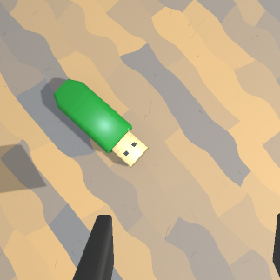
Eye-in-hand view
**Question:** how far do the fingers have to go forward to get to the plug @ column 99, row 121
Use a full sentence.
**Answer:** Counting only the direction the gripper points, the plug @ column 99, row 121 is ahead of the jaw tips by 7.3 centimeters.

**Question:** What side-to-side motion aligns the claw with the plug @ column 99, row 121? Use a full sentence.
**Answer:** Centering the tool tip on the plug @ column 99, row 121 calls for a sideways translation of 3.6 centimeters to the left.

